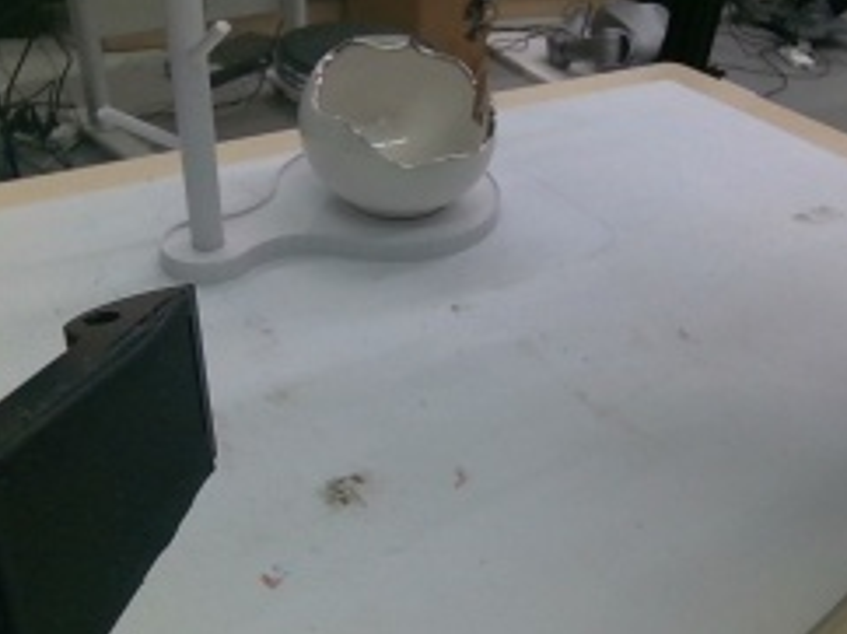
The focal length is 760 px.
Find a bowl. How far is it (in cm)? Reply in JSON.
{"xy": [393, 110], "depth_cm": 56.7}
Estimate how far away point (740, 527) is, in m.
0.36
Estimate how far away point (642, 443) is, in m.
0.41
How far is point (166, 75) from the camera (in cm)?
242.0
